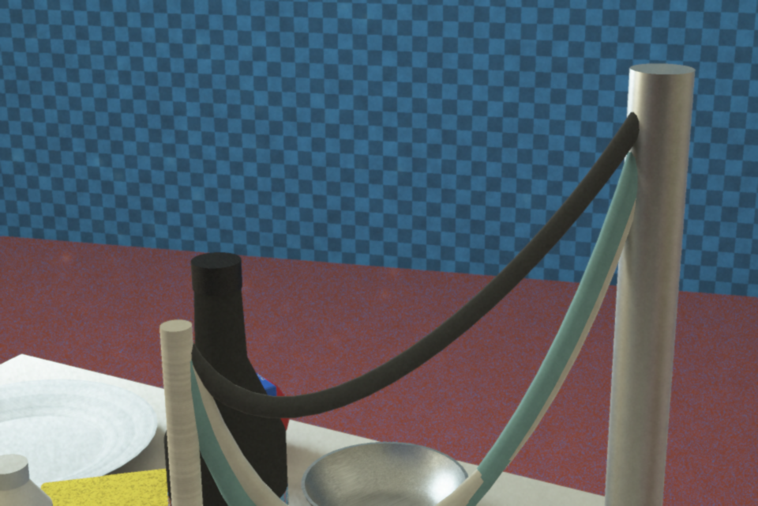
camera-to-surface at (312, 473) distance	1030 mm
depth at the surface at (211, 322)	719 mm
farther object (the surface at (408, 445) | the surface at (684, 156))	the surface at (408, 445)
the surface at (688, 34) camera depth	3756 mm
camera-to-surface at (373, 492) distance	1051 mm
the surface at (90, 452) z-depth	1124 mm
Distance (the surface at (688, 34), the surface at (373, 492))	3004 mm
